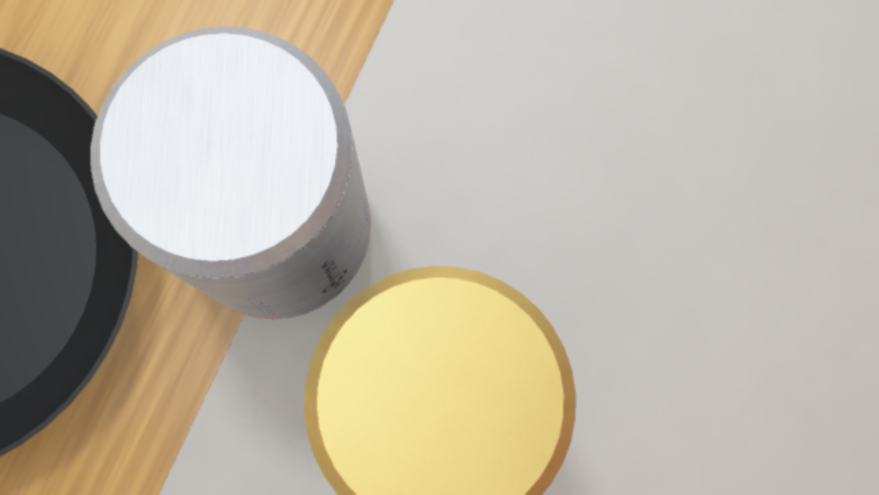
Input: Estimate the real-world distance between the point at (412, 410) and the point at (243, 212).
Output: around 71 mm
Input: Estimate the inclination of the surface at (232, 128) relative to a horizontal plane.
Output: around 0°
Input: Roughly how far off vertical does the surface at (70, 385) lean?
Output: around 48°
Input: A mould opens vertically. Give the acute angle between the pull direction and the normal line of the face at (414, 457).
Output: around 0°
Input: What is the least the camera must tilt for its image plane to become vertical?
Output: around 79°
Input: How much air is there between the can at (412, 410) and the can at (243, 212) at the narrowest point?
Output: around 20 mm
